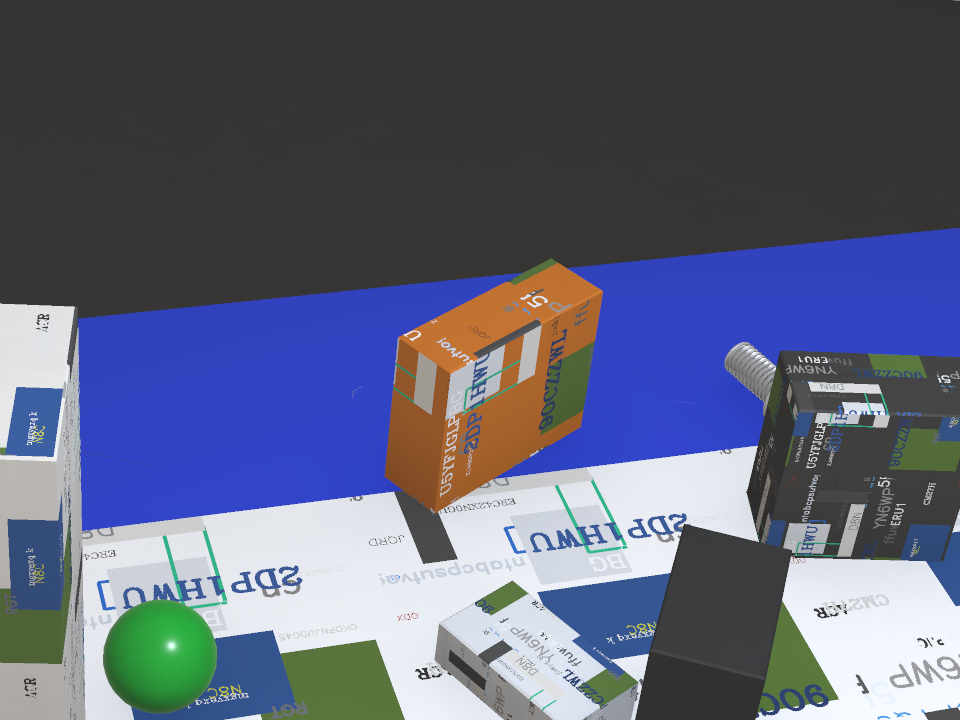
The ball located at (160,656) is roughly 3.9cm across.
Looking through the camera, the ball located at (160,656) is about 73.1cm away.
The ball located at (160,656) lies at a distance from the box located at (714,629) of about 18.9cm.
